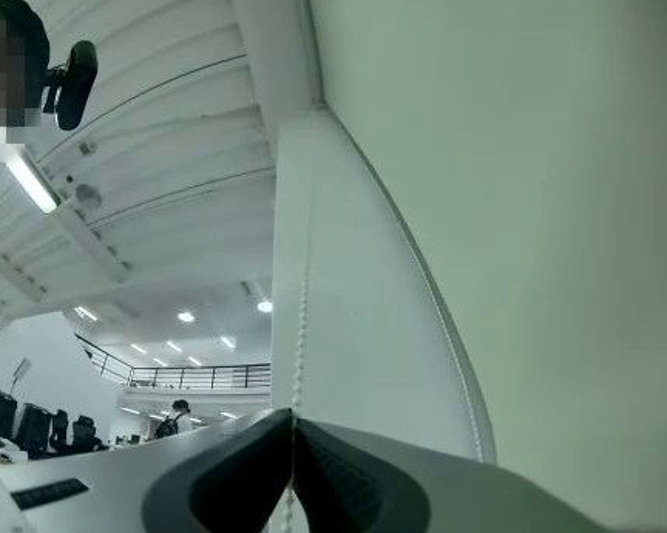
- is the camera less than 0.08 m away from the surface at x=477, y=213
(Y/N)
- N
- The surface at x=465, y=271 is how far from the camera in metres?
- About 0.214 m.
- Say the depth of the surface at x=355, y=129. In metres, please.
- 0.534 m or so.
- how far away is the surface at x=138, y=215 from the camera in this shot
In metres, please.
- Looks like 1.402 m.
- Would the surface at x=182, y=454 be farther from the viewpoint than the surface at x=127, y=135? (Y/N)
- N
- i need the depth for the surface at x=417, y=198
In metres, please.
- That's 0.300 m.
